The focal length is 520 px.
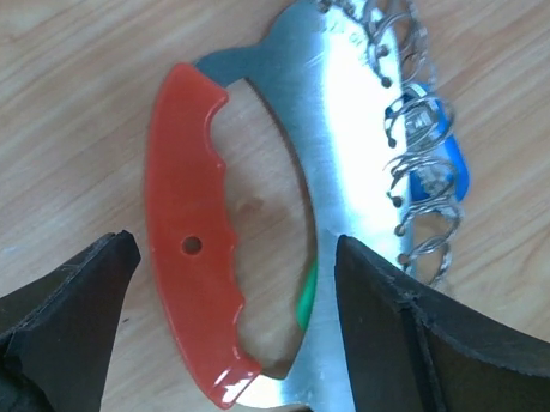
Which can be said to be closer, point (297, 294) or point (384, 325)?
point (384, 325)

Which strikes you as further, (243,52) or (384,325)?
(243,52)

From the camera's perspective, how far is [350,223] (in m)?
0.18

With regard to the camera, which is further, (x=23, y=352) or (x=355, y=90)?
(x=355, y=90)

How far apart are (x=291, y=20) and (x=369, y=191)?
2.45 inches

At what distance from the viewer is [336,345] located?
187 millimetres

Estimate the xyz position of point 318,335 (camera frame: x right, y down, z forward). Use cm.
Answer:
(1.5, 4.6, 18.6)

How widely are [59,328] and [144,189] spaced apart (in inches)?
3.33

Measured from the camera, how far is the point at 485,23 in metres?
0.18

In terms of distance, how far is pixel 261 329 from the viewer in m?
0.19

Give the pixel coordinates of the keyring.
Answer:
[345,138]

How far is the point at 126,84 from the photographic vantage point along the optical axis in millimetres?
165

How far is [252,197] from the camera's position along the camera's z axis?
0.18 meters

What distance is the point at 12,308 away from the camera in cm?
8.8

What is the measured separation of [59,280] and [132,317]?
3.10 inches

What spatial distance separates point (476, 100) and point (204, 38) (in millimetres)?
98

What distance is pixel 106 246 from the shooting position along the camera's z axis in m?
0.13

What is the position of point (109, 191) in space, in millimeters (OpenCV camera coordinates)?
(-55, -5, 169)
